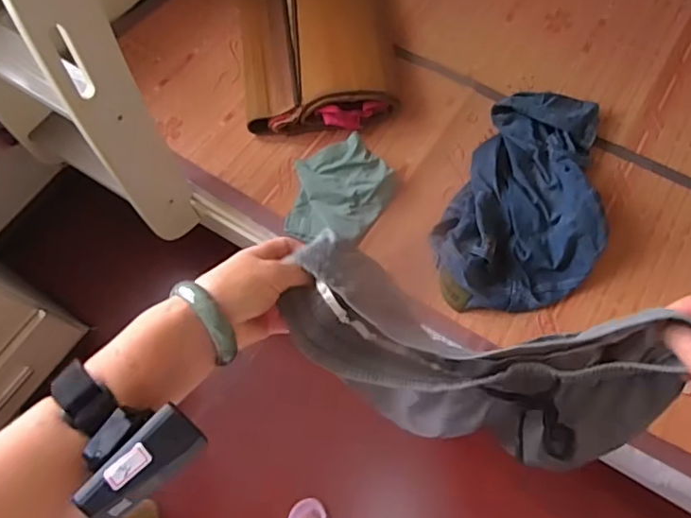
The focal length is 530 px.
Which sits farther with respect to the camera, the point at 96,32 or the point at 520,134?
the point at 520,134

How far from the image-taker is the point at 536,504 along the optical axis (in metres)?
1.32

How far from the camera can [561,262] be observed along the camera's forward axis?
1046 mm

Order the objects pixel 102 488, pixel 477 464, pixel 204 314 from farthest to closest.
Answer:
1. pixel 477 464
2. pixel 204 314
3. pixel 102 488

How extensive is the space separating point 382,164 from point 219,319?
0.83 metres

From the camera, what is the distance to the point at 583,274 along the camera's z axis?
3.424 feet

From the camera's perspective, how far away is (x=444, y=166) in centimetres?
118.7

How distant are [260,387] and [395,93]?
83.2 cm

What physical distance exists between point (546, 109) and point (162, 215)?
0.90 metres

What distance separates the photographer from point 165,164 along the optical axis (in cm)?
115.2

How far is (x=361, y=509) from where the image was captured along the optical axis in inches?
56.06

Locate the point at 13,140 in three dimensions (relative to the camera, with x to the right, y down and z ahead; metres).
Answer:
(-0.794, -0.290, 1.301)

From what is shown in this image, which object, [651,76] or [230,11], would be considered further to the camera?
[230,11]

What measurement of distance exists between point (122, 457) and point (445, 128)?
1.08 m

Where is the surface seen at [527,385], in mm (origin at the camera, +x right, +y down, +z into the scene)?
(150, 102, 432)

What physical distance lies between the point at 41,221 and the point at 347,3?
3.657 ft

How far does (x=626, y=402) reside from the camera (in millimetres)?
461

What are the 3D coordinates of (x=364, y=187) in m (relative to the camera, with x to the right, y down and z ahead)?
(0.044, -0.159, 1.144)

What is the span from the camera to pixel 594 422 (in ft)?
1.56

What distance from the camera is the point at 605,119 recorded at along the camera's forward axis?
1212 millimetres

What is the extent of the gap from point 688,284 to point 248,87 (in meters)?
1.07

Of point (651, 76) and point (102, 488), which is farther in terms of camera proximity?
point (651, 76)

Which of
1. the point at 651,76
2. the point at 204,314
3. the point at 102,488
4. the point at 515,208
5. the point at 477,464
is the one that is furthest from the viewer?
the point at 477,464
